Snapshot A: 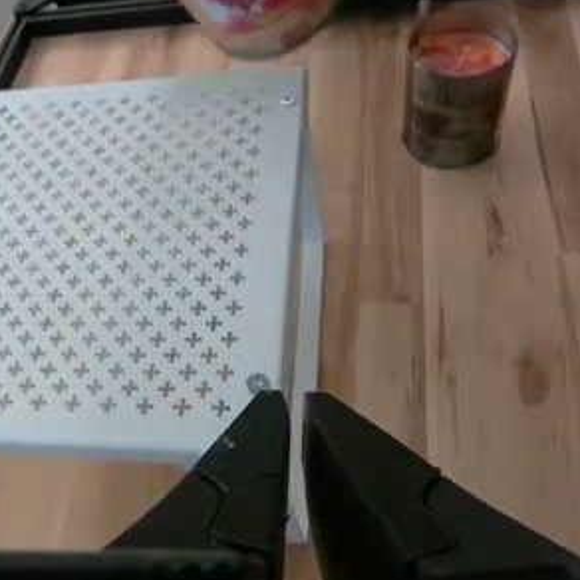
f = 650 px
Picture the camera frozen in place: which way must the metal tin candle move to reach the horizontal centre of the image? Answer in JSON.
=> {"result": "left"}
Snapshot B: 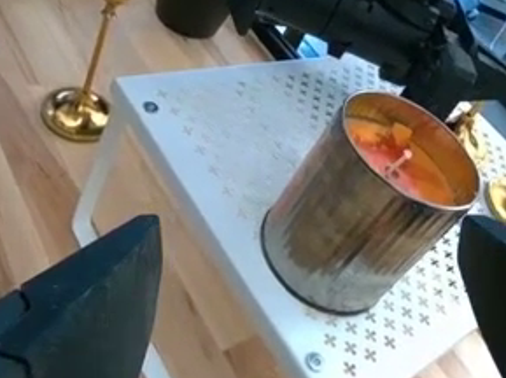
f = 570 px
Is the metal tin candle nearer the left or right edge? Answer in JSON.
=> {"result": "right"}
